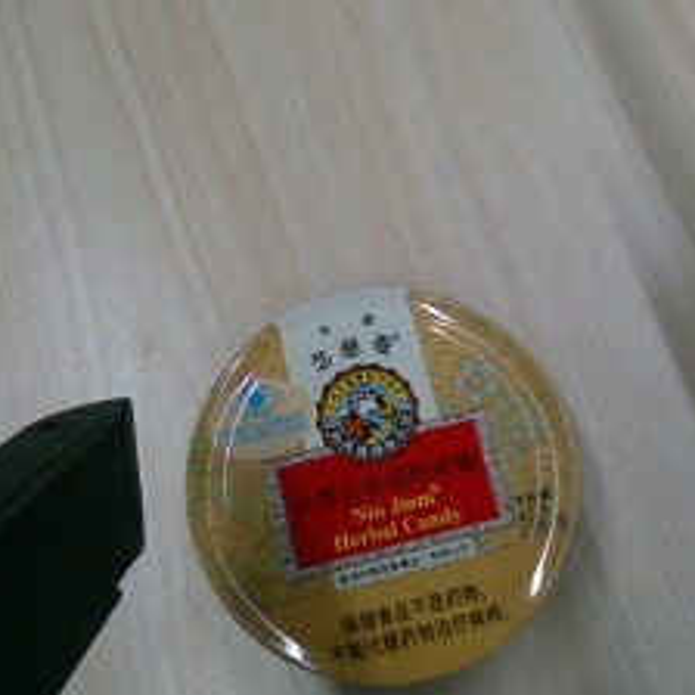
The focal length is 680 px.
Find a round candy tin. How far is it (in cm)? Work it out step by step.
Position in the image: (380, 463)
Endpoints: (207, 398), (554, 572)
Apparent size = sqrt((554 - 207)**2 + (572 - 398)**2) = 388 px
Real size ~ 6.9 cm
Distance from the camera = focal length * real size / apparent size = 680 * 6.9 / 388 = 12.1 cm
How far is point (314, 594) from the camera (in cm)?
11.6
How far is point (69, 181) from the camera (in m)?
0.159
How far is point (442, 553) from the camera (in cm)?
11.8
